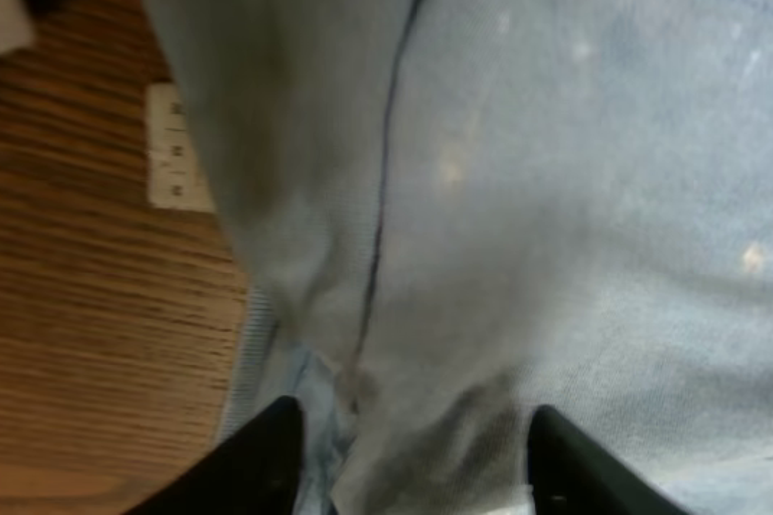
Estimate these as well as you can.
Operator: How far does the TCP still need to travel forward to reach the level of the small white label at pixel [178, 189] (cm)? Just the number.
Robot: 2.9
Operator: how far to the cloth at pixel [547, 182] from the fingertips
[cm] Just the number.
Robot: 5.8
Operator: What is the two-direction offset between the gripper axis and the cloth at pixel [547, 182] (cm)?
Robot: 2.9 right, 4.2 up
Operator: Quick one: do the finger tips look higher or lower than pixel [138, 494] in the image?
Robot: higher
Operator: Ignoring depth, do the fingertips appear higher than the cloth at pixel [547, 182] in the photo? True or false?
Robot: false
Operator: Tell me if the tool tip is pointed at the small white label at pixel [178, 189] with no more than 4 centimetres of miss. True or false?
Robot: false
